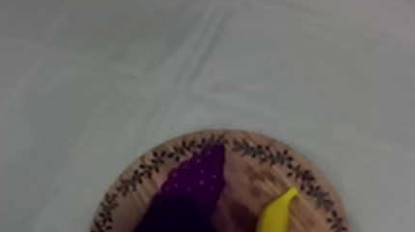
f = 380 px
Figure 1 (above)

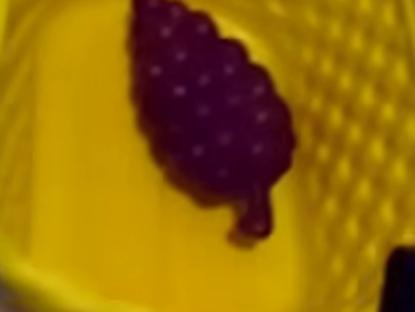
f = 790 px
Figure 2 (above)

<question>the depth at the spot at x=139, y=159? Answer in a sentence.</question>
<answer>The spot at x=139, y=159 sits 37.1 centimeters from the camera.</answer>
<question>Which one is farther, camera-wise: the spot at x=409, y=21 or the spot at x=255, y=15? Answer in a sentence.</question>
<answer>Between the spot at x=409, y=21 and the spot at x=255, y=15, the object deeper in the scene is the spot at x=255, y=15.</answer>
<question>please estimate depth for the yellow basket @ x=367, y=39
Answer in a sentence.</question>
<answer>The yellow basket @ x=367, y=39 lies at roughly 36.4 centimeters from the camera.</answer>
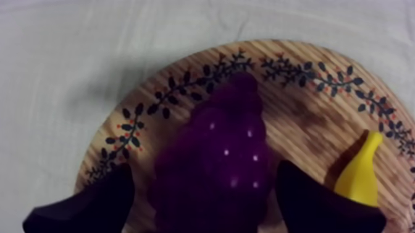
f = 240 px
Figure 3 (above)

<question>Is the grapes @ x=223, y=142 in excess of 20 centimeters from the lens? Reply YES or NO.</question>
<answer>NO</answer>
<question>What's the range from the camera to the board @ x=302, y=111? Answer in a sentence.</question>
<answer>The range from the camera to the board @ x=302, y=111 is 15.4 centimeters.</answer>
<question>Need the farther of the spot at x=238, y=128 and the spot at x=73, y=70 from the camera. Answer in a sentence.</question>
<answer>From the camera's viewpoint, the farther of the spot at x=238, y=128 and the spot at x=73, y=70 is the spot at x=73, y=70.</answer>
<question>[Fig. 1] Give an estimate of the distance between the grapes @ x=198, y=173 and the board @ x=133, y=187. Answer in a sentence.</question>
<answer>Between the grapes @ x=198, y=173 and the board @ x=133, y=187, the distance is 8.7 centimeters.</answer>
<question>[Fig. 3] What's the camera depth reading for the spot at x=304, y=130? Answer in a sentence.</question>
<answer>The spot at x=304, y=130 has a depth from the camera of 15.4 centimeters.</answer>
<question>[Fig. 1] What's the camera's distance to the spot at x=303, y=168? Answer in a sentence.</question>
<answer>From where the picture was taken, the spot at x=303, y=168 is about 44.1 centimeters away.</answer>
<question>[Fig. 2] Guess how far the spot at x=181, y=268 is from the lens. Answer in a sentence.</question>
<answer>The spot at x=181, y=268 appears at a camera distance of 35.4 centimeters.</answer>
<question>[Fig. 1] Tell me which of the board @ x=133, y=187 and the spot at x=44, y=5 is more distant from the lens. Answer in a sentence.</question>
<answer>Between the board @ x=133, y=187 and the spot at x=44, y=5, the one lying at greater depth is the spot at x=44, y=5.</answer>
